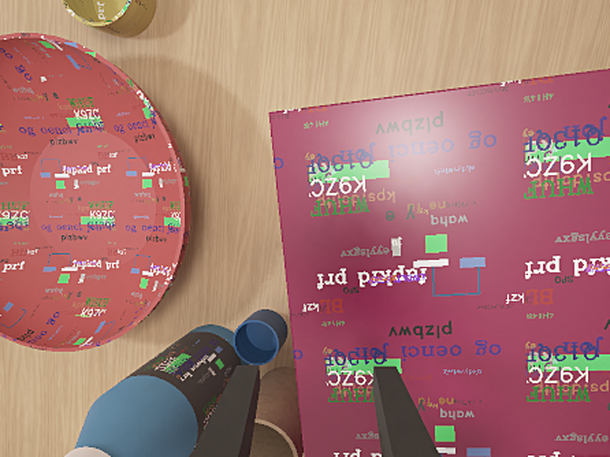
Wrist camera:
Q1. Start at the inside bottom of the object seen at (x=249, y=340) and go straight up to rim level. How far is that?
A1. 0.9 inches.

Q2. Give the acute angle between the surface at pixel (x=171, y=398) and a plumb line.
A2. 0°.

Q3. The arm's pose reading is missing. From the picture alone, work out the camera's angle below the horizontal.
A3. 78°.

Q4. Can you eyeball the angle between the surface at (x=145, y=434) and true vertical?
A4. 26°.

